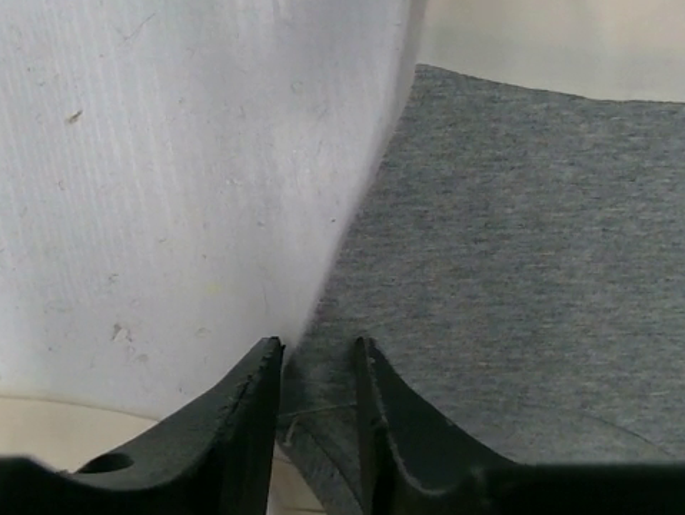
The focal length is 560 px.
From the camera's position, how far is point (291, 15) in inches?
5.68

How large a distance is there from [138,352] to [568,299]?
0.118 m

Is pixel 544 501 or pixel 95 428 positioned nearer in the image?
pixel 544 501

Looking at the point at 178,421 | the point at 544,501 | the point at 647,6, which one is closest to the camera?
the point at 544,501

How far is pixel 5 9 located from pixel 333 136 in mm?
94

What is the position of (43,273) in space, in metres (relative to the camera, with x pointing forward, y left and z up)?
(0.153, 0.082, -0.005)

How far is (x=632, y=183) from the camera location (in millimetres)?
144

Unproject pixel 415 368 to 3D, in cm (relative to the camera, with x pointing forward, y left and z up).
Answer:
(15.2, -2.0, -3.0)

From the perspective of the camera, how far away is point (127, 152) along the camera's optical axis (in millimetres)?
149

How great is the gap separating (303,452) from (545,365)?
0.070 meters

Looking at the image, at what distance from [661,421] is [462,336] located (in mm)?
60

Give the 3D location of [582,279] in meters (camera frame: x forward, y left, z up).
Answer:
(0.147, -0.064, -0.006)

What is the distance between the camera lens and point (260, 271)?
0.151 meters

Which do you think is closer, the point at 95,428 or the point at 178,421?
the point at 178,421

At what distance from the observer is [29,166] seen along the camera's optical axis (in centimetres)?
15.1

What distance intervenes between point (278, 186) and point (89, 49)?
0.203 ft

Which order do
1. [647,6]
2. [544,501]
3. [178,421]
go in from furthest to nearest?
[647,6] → [178,421] → [544,501]

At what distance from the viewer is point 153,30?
0.480ft

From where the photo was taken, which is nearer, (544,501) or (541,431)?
(544,501)

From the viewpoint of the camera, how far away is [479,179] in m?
0.146

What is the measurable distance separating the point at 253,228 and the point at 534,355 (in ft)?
0.273

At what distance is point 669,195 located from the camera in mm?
144

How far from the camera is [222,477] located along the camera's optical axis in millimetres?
66
